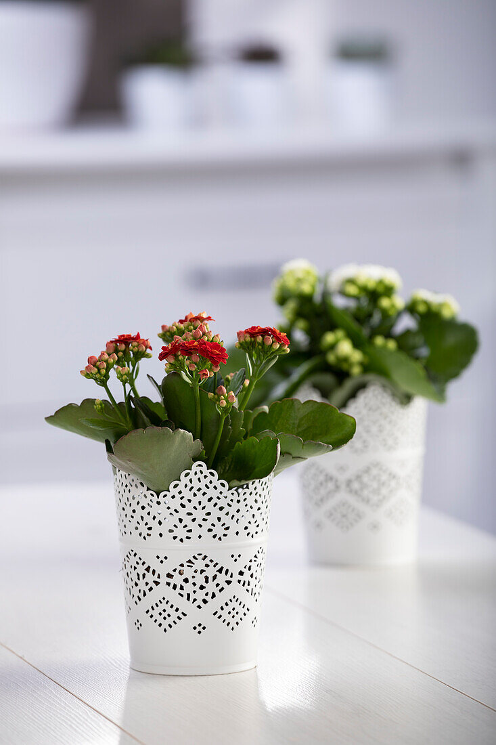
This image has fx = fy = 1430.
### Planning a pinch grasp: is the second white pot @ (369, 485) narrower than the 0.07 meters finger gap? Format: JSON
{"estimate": false}

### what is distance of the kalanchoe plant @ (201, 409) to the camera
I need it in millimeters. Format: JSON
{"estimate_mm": 931}

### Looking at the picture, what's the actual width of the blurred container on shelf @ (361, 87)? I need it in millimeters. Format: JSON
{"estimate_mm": 117}

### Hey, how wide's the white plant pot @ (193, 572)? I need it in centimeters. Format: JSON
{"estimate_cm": 9.0}

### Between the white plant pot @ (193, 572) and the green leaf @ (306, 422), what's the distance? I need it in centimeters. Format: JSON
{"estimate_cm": 12.5}

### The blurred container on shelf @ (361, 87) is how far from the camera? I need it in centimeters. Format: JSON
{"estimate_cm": 243.3}

